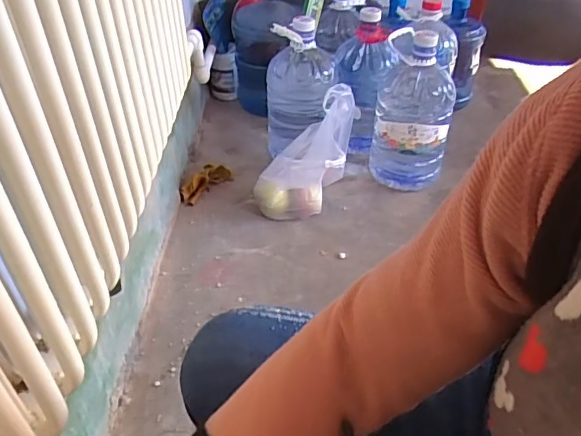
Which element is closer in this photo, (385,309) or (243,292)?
(385,309)

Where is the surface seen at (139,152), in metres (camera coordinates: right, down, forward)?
(-0.231, -0.101, 0.791)

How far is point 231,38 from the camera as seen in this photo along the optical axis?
1876 millimetres

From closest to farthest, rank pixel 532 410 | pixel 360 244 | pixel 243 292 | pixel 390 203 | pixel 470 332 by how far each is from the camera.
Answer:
pixel 532 410, pixel 470 332, pixel 243 292, pixel 360 244, pixel 390 203

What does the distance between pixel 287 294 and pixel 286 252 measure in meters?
0.140

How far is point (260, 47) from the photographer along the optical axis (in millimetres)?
1774

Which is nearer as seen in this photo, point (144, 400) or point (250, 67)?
point (144, 400)

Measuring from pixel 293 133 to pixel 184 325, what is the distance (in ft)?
2.273

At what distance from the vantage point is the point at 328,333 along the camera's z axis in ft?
1.288

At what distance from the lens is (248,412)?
388mm

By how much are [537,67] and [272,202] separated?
142.3 centimetres

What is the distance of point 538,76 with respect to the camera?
2107 millimetres

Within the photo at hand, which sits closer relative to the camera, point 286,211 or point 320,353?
point 320,353

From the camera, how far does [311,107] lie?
147.3 centimetres

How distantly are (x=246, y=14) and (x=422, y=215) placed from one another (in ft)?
2.892

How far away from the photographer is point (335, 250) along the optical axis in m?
1.279

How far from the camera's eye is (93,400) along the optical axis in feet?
2.732

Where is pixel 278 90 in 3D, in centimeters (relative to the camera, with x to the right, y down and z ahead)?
(-3.5, -37.3, 151.2)

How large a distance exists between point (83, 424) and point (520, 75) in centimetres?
203.1

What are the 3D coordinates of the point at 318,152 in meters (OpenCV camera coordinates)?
(0.075, -0.173, 1.355)

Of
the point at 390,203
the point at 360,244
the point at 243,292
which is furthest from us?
the point at 390,203

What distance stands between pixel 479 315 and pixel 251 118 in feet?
5.351

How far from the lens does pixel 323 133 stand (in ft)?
4.360
